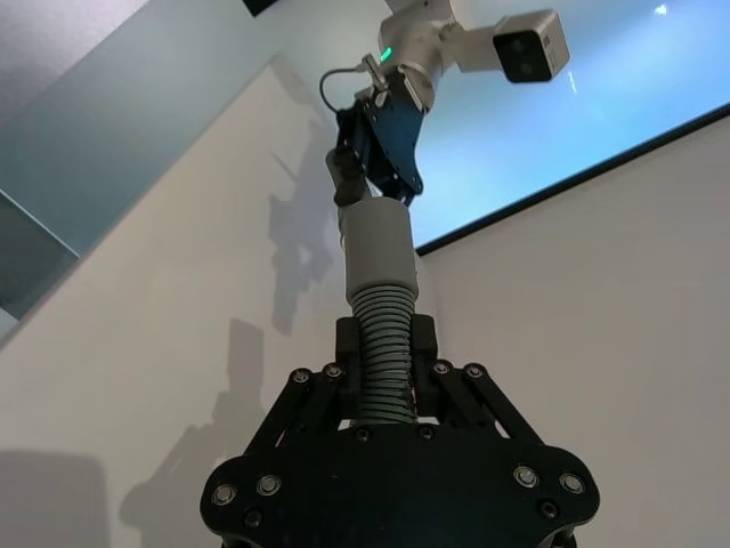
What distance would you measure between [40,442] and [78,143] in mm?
1095

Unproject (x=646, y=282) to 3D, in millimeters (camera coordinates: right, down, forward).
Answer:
(513, 17, 818)

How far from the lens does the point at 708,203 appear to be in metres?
0.863

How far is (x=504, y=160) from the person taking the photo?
117.1 centimetres

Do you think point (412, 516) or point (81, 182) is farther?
point (81, 182)

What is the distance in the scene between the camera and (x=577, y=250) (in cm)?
96.4

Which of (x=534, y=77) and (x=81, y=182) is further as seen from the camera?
(x=81, y=182)

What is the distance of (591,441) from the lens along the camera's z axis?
0.672 meters

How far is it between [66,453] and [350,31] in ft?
3.079

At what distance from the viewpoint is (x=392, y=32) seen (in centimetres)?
44.2

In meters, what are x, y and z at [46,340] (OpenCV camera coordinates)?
(-0.151, 0.032, 0.208)

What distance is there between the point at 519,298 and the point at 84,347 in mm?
873

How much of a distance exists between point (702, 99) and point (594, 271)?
50.0 centimetres

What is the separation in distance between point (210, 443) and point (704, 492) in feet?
1.892

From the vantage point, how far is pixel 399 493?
0.340ft

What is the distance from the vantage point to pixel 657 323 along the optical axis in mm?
748

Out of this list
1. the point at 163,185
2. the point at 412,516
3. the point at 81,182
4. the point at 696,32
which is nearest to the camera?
the point at 412,516

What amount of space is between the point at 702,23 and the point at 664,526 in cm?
95.3

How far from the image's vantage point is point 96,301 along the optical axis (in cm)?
24.0

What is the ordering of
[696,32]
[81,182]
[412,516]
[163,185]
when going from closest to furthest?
[412,516] → [163,185] → [696,32] → [81,182]

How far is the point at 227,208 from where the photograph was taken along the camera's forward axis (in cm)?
39.8

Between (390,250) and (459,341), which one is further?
(459,341)

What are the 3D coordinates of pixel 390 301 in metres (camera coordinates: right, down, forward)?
(0.009, 0.011, 0.169)
